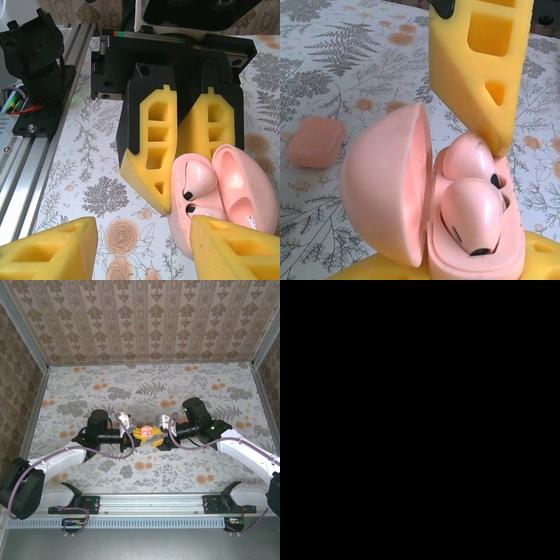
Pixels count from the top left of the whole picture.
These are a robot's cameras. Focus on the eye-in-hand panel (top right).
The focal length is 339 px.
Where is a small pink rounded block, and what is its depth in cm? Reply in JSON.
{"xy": [317, 142], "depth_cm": 31.7}
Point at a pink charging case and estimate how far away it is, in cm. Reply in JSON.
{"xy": [474, 275], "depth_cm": 6.2}
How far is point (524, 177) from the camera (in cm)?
35.4
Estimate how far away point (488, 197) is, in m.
0.066
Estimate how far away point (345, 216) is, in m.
0.285
